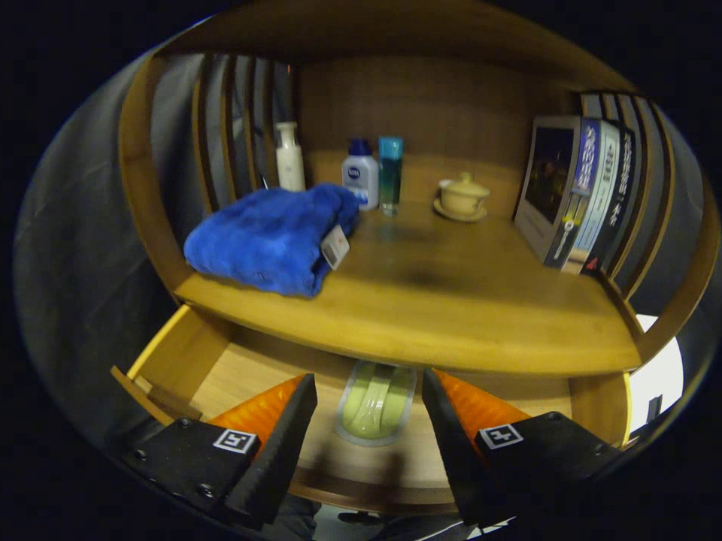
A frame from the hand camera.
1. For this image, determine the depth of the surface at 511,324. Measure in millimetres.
188 millimetres
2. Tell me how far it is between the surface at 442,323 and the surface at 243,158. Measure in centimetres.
37.0 centimetres
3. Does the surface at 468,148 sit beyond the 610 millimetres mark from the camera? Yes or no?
No
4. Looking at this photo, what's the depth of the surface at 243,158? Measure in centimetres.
30.9 centimetres
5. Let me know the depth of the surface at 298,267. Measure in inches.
8.0 inches
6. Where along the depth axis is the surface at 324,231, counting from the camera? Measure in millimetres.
240 millimetres
